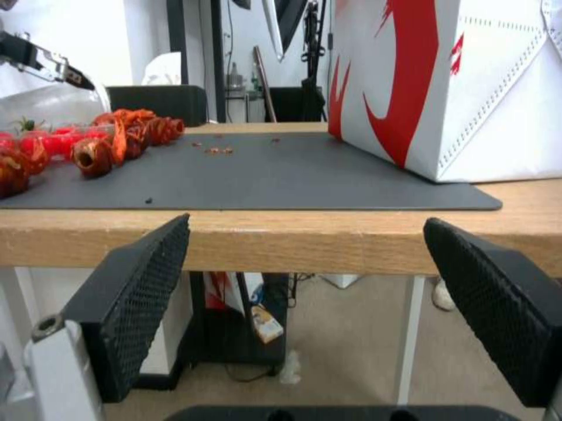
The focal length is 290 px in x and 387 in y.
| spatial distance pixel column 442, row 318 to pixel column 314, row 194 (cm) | 143.4 |
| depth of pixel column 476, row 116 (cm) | 22.6 |
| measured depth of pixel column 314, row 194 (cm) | 22.2 |
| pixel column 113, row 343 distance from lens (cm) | 7.2 |
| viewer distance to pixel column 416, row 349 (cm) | 120.1 |
